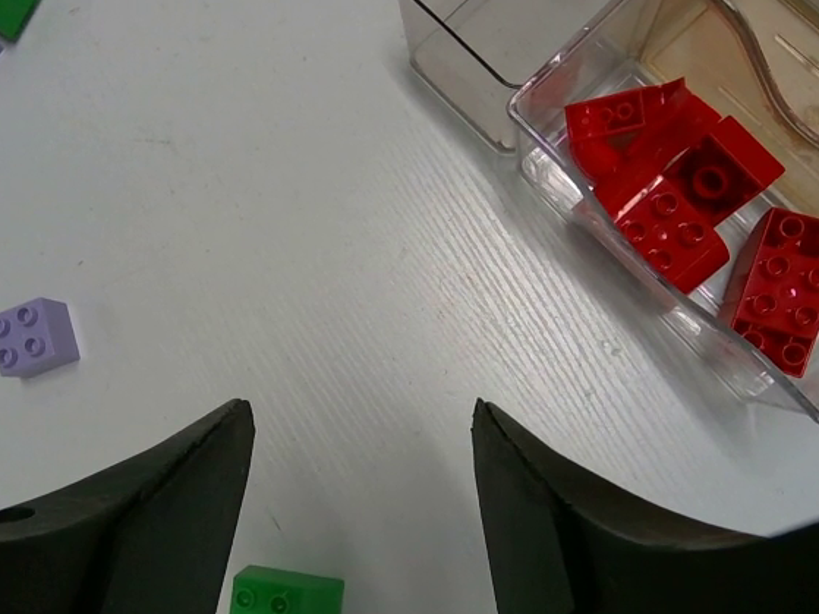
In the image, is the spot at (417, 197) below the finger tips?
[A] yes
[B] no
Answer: [B]
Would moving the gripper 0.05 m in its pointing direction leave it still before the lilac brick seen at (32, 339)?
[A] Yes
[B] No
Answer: [A]
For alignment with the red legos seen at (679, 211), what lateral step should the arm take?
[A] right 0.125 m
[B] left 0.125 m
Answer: [A]
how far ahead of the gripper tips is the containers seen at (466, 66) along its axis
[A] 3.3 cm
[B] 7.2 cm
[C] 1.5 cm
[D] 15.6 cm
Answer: [D]
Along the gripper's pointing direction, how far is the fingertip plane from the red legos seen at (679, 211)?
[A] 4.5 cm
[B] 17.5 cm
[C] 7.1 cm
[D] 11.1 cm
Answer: [D]
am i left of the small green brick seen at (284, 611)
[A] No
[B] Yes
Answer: [A]
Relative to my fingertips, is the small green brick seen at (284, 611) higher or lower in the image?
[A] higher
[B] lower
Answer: [B]
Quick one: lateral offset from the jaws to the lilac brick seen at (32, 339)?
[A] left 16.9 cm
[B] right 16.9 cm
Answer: [A]
